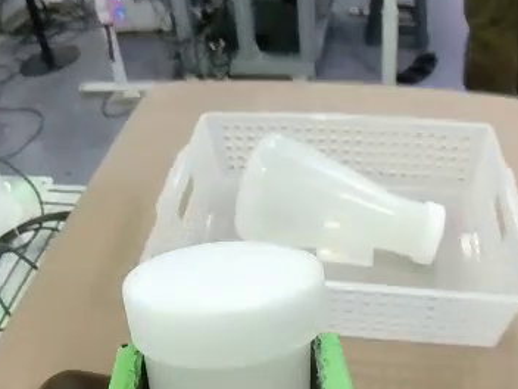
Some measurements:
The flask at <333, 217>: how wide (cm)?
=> 8.3
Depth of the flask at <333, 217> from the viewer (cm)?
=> 42.5
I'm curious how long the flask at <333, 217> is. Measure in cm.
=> 16.8
